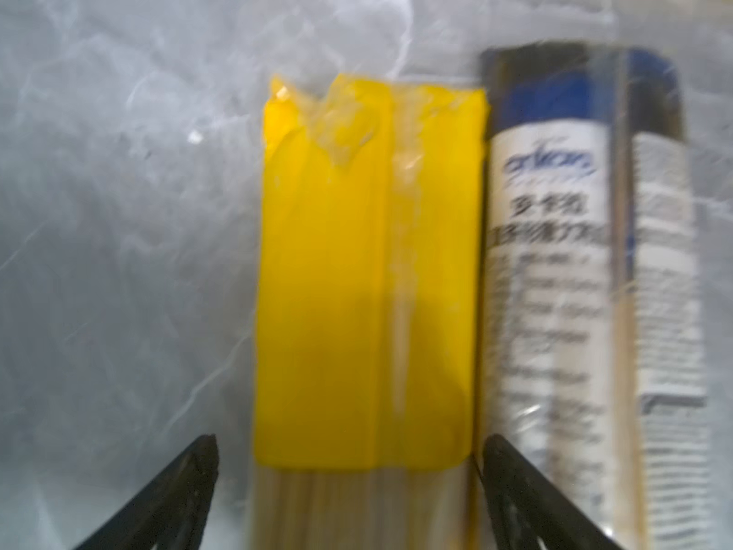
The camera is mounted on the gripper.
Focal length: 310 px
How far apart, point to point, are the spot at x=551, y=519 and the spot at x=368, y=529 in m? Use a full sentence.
In the real scene, the spot at x=551, y=519 and the spot at x=368, y=529 are separated by 0.05 meters, point to point.

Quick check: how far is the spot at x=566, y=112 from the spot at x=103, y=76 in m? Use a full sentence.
The vector from the spot at x=566, y=112 to the spot at x=103, y=76 has a length of 0.19 meters.

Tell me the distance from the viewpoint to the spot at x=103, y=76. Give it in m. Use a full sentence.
The distance between the lens and the spot at x=103, y=76 is 0.13 meters.

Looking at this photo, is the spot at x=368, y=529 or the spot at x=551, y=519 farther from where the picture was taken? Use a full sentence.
For the spot at x=368, y=529 versus the spot at x=551, y=519, the deeper object is the spot at x=368, y=529.

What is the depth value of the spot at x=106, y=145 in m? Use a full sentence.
Seen from the camera, the spot at x=106, y=145 lies at a depth of 0.13 meters.

